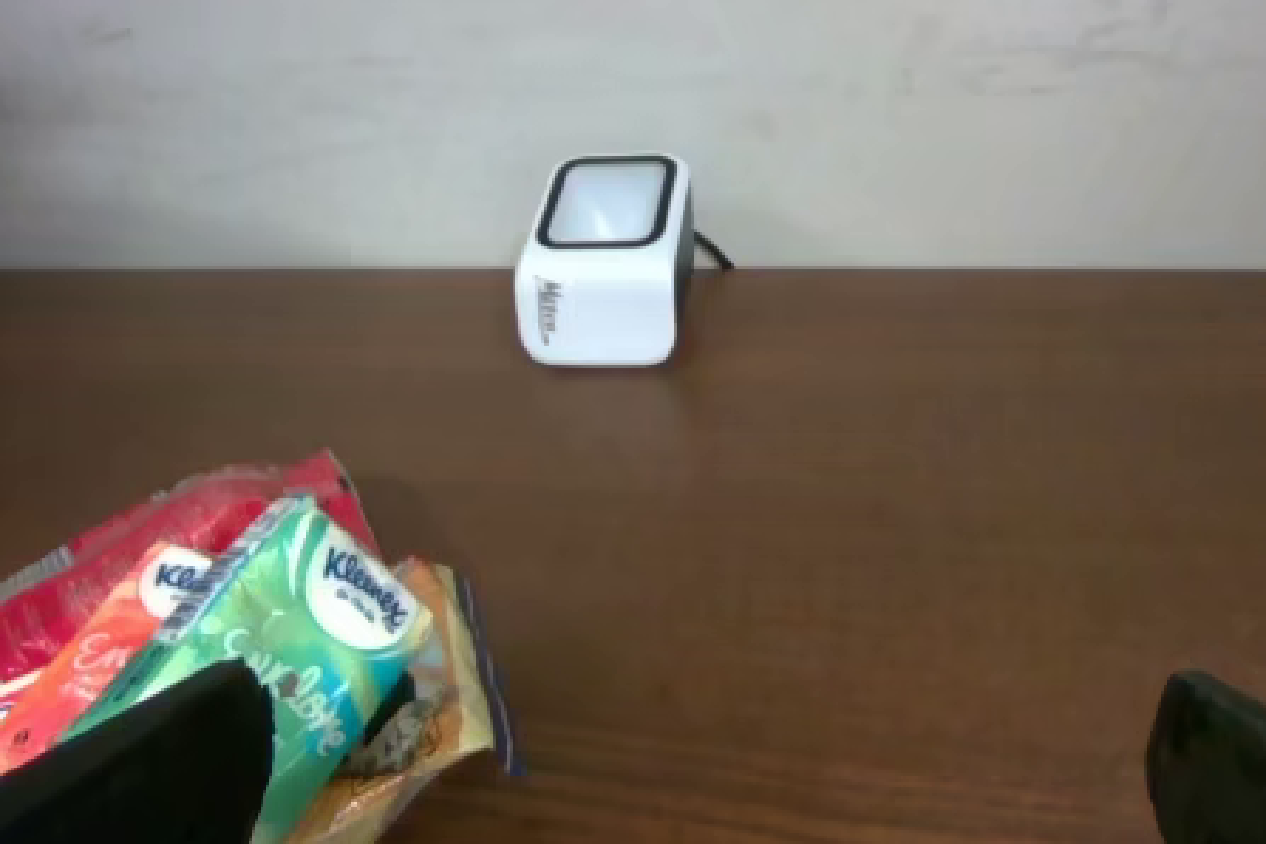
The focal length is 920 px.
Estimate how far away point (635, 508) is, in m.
0.410
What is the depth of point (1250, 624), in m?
0.324
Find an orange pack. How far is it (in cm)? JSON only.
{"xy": [151, 590], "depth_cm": 26.2}
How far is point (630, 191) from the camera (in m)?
0.549
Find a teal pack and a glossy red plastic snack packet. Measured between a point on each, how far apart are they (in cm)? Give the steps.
Teal pack: at (301, 607), depth ≈ 23.4 cm
Glossy red plastic snack packet: at (24, 618), depth ≈ 30.8 cm
Gap in the image plane ≈ 13.0 cm
Depth gap = 30.8 − 23.4 = 7.4 cm
Straight-line distance = √(gap in the image plane² + depth gap²) = √(13.0² + 7.4²) = 15.0 cm
